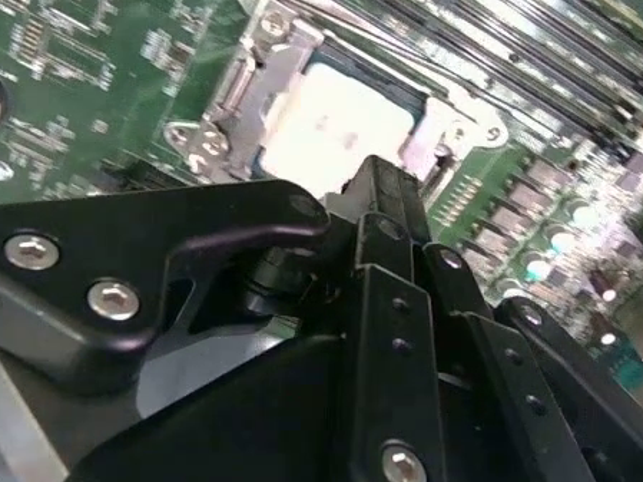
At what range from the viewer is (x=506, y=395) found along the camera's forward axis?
0.083 metres

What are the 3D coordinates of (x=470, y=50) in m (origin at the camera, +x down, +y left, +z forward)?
(-0.062, -0.048, 0.179)

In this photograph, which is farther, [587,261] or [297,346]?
[587,261]

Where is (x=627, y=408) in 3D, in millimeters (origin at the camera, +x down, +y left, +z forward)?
(30, -55, 100)

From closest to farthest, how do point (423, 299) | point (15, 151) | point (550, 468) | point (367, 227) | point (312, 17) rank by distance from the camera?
point (550, 468), point (423, 299), point (367, 227), point (312, 17), point (15, 151)

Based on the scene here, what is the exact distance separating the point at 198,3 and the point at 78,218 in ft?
0.400

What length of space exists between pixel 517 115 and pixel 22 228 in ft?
0.534

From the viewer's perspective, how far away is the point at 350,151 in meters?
0.192

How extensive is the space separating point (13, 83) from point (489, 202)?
0.568ft

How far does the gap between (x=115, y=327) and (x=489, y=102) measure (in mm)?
155

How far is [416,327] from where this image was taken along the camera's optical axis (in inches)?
3.52

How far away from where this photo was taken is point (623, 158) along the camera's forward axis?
0.584 feet

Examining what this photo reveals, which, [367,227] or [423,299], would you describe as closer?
[423,299]

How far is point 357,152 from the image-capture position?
19.2 centimetres

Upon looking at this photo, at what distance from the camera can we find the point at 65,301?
0.068 meters

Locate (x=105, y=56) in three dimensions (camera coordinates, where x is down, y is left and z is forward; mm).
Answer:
(-61, 72, 189)

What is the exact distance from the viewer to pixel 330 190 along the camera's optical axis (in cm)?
20.1

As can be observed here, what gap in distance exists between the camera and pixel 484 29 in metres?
0.176

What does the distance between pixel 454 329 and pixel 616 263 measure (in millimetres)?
148

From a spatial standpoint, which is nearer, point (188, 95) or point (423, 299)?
point (423, 299)

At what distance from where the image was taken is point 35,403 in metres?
0.067

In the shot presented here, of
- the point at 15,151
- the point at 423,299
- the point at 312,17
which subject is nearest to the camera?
the point at 423,299

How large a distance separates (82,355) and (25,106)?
0.165 m
